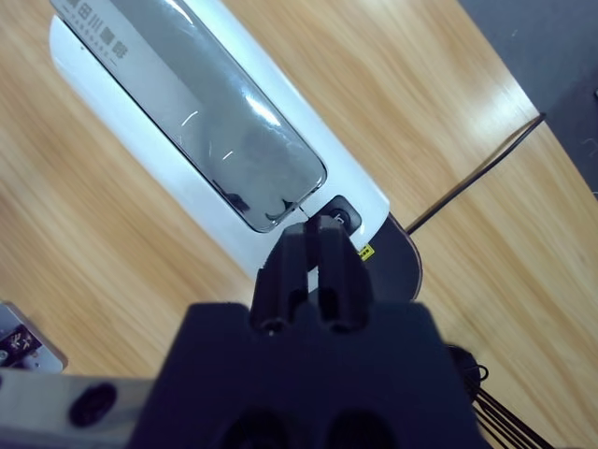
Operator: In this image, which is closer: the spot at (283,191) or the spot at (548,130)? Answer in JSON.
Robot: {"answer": "spot at (283,191)"}
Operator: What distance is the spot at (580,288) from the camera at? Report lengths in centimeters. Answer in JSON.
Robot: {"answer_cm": 40.7}
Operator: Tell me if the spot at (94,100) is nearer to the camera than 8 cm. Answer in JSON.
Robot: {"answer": false}
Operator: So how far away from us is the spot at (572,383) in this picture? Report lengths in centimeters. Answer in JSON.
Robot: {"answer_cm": 41.7}
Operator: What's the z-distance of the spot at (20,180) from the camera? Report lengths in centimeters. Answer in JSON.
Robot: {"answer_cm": 32.2}
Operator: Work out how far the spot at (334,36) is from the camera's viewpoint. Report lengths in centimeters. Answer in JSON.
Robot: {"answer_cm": 35.1}
